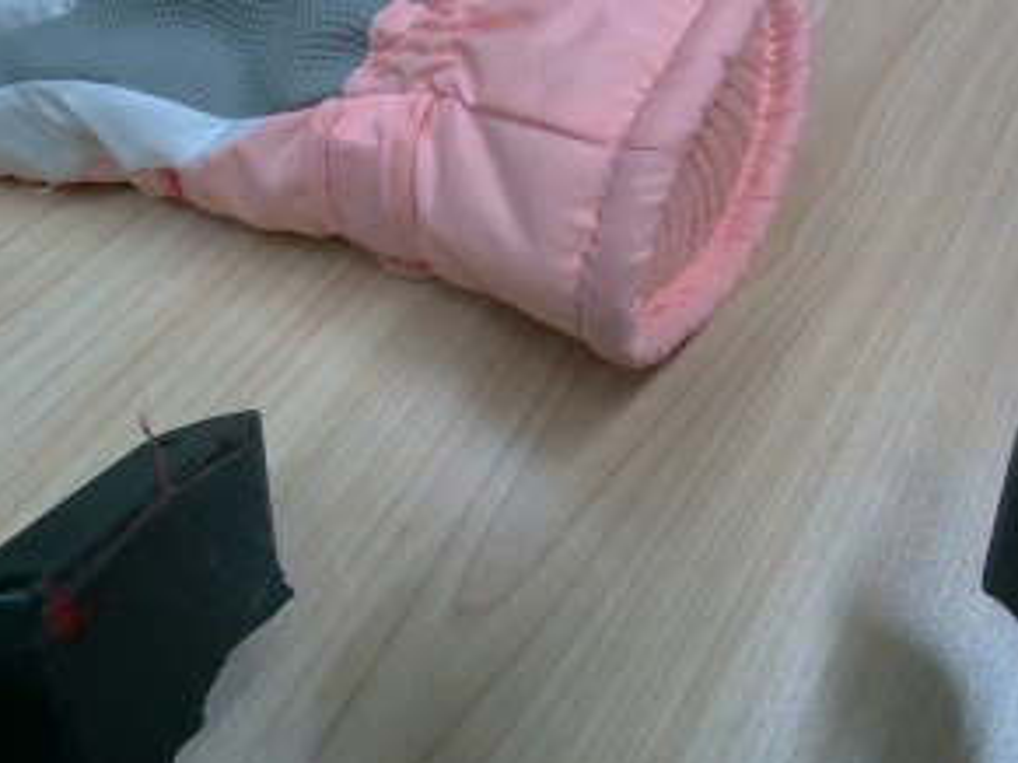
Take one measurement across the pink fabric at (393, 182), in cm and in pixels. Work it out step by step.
Physical span ≈ 12.7 cm
Endpoints: (138, 182), (781, 182)
Span in the image = 781 - 138 = 643 px
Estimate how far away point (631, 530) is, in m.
0.12
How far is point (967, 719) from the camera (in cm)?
9.9
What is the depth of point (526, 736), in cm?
10.0
